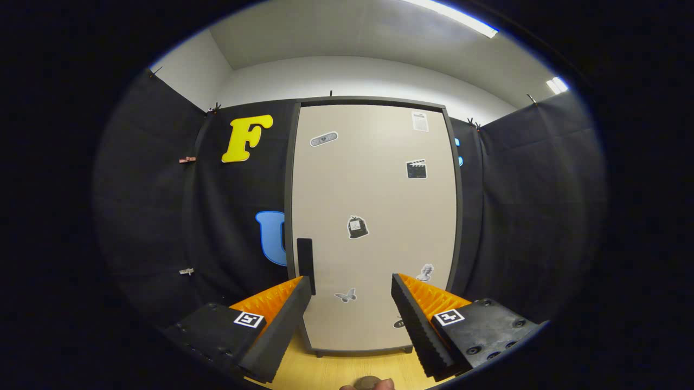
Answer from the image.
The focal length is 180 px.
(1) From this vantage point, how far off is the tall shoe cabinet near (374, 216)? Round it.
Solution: Around 36 cm.
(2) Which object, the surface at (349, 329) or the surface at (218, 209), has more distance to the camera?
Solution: That would be the surface at (218, 209).
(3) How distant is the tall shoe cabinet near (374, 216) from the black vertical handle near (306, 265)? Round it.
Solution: Roughly 19 cm.
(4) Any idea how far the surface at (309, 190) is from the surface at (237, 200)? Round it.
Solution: 71 cm or so.
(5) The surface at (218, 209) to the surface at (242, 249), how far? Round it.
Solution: My estimate is 29 cm.
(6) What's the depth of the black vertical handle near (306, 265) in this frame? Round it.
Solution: Approximately 35 cm.
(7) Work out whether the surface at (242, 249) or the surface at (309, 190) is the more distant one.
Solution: The surface at (242, 249).
